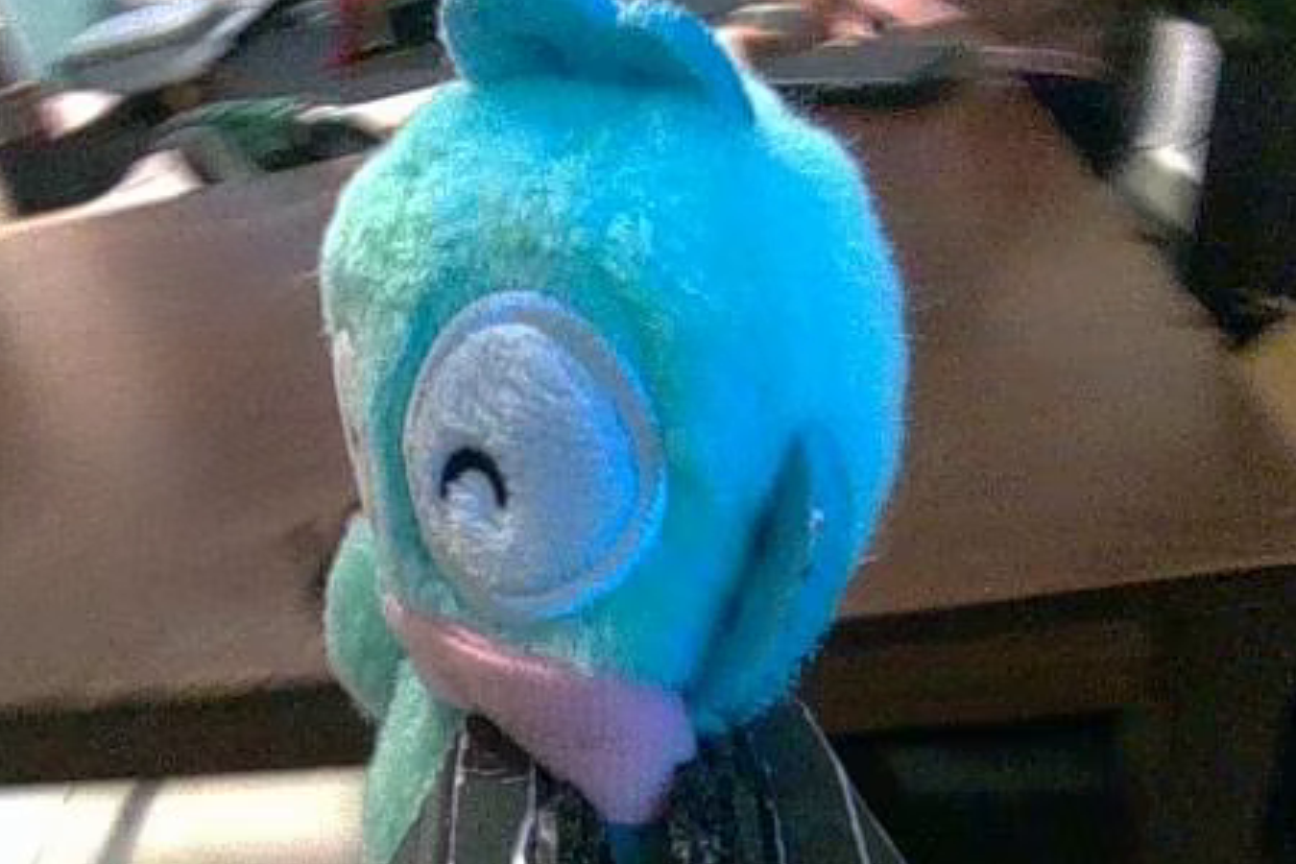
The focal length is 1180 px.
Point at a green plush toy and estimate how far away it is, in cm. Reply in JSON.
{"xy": [614, 292], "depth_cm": 7.4}
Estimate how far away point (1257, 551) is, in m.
0.348
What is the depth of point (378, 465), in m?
0.087
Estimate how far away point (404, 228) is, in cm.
8.4
